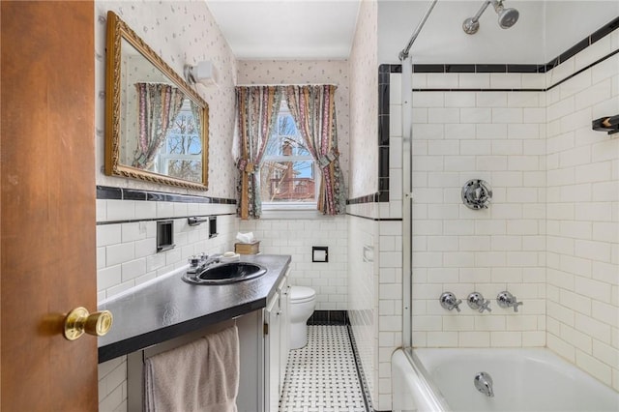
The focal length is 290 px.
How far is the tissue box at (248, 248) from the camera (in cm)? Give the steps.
Opposite edges: (234, 249), (259, 247)
Physical span ≈ 21.1 cm
Apparent span = √((259 - 234)² + (249 - 247)²) = 25 px
Depth = focal length · physical span / apparent span = 290 · 21.1 / 25 = 244.8 cm
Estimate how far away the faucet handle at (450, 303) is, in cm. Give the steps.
Opposite edges: (439, 301), (462, 301)
Physical span ≈ 12.6 cm
Apparent span = 462 - 439 = 23 px
Depth = focal length · physical span / apparent span = 290 · 12.6 / 23 = 158.9 cm
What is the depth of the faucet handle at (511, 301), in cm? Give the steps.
Opposite edges: (496, 296), (518, 311)
Physical span ≈ 14.3 cm
Apparent span = √((518 - 496)² + (311 - 296)²) = 27 px
Depth = focal length · physical span / apparent span = 290 · 14.3 / 27 = 153.6 cm
